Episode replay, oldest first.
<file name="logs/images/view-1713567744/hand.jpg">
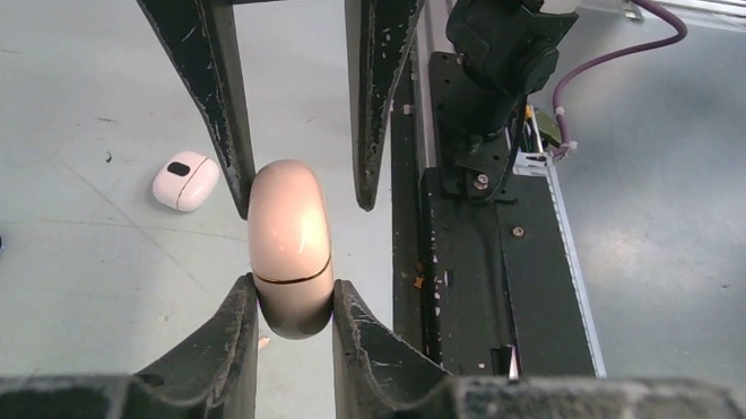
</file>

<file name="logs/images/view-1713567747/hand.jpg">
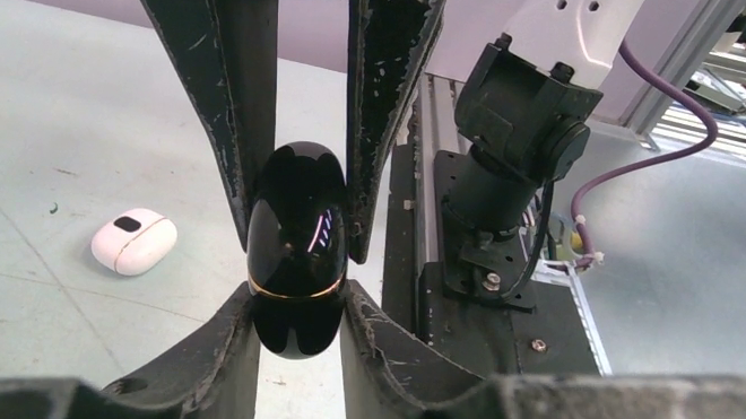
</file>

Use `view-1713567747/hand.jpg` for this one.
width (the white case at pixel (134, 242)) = 52 mm.
